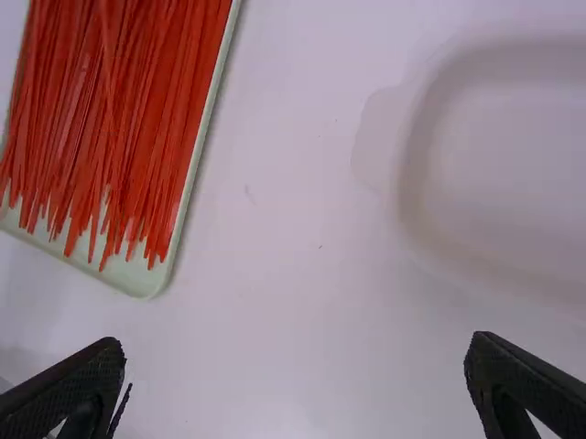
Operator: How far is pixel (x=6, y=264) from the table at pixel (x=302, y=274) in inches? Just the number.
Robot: 14.2
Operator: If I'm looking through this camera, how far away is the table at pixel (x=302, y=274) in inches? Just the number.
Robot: 10.7
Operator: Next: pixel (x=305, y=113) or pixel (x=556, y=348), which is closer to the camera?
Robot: pixel (x=556, y=348)
